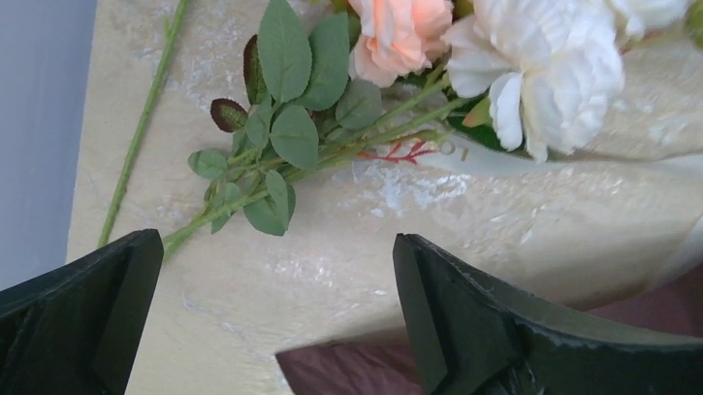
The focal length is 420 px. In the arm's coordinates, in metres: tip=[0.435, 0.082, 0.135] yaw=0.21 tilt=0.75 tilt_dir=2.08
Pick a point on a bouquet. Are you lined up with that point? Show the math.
Bouquet: at (467, 43)
Going straight down, the gripper lands at: (335, 186)
Gap right in the picture ≈ 0.066 m
Gap up in the picture ≈ 0.073 m
Picture right, in the arm's axes = (cos(yaw), sin(yaw)) = (cos(0.21), sin(0.21)) = (0.978, 0.208)
Picture up, in the arm's axes = (-sin(yaw), cos(yaw)) = (-0.208, 0.978)
Move = gap right × picture right + gap up × picture up = 0.066 × (0.978, 0.208) + 0.073 × (-0.208, 0.978) = (0.049, 0.085) m
Target = tip + move = (0.435, 0.082) + (0.049, 0.085) = (0.484, 0.167) m
Length of the move = √(0.049² + 0.085²) = 0.098 m
Lined up (within 0.02 m)? 0.098 ≥ 0.02, so no
